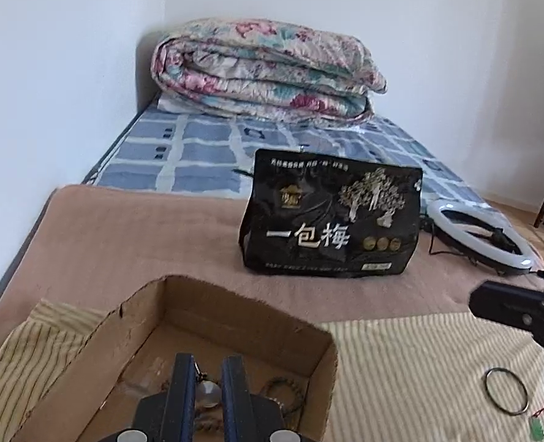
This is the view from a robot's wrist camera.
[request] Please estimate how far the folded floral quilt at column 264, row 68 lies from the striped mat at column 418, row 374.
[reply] 988 mm
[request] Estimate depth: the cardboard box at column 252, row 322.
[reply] 321 mm
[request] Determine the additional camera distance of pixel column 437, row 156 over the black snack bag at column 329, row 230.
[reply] 1369 mm
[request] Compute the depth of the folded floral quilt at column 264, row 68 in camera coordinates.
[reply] 1103 mm
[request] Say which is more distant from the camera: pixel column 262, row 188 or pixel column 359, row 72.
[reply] pixel column 359, row 72
